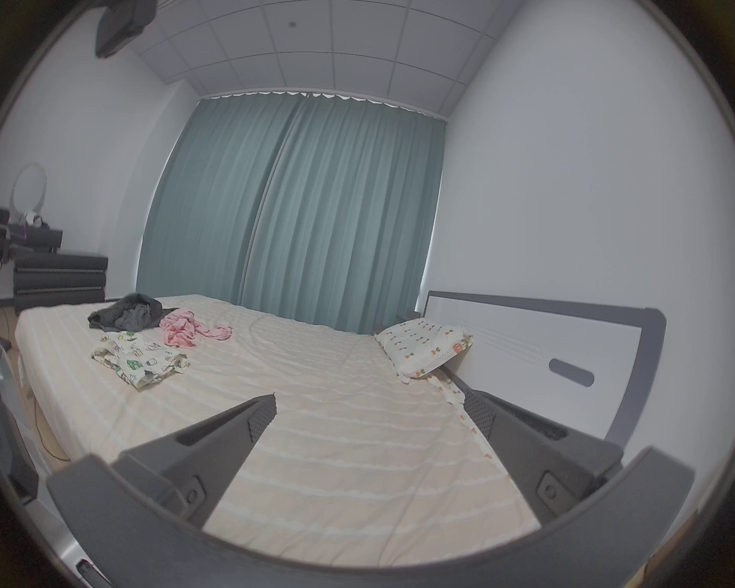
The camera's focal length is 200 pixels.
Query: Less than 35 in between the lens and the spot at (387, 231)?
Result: No.
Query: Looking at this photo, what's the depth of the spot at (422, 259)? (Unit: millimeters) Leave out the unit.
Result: 1875
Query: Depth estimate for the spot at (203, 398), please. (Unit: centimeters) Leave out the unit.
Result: 38.6
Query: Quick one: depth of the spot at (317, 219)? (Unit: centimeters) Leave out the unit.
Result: 178.6
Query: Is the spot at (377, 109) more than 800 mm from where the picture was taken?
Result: Yes.
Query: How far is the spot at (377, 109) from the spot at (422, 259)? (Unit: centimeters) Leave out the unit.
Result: 181.4
